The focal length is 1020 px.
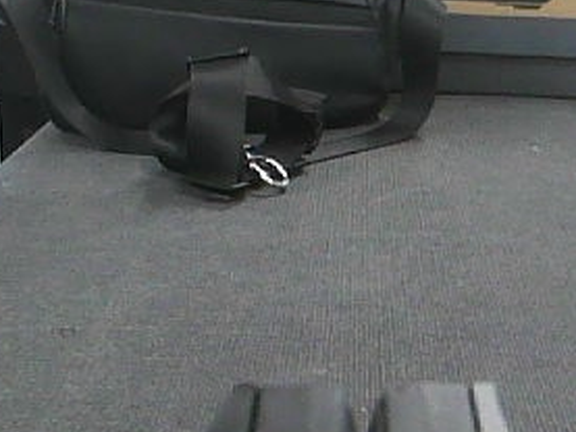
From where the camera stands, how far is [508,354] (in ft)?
1.55

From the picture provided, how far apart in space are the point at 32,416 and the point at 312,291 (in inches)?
6.42

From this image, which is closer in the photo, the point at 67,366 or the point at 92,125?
the point at 67,366

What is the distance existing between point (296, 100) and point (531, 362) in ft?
1.01

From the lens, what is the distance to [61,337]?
487 millimetres

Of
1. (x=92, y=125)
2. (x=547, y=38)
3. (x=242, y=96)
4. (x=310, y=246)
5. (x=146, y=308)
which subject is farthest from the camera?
(x=547, y=38)

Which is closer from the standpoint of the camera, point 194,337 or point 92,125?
point 194,337

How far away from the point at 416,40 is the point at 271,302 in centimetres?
33.9

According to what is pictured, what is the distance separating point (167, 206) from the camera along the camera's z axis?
647mm

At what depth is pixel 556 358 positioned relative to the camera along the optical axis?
0.47 meters

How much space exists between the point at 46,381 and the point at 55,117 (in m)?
0.37

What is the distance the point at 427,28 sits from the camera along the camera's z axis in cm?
78.1

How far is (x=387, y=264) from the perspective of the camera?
0.56 metres

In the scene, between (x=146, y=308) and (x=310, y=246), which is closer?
(x=146, y=308)

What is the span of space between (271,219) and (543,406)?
0.24 meters

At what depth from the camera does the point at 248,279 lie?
545 millimetres

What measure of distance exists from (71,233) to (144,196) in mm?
74

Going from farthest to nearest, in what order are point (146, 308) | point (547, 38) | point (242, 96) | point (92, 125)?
1. point (547, 38)
2. point (92, 125)
3. point (242, 96)
4. point (146, 308)

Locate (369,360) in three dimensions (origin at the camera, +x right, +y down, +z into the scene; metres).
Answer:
(0.037, 0.065, 0.466)

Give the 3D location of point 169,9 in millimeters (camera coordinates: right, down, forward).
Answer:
(-89, -155, 764)

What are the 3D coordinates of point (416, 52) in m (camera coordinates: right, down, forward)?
(0.100, -0.127, 0.790)

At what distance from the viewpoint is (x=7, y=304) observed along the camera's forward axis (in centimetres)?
51.9

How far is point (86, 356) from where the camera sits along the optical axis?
0.47 meters
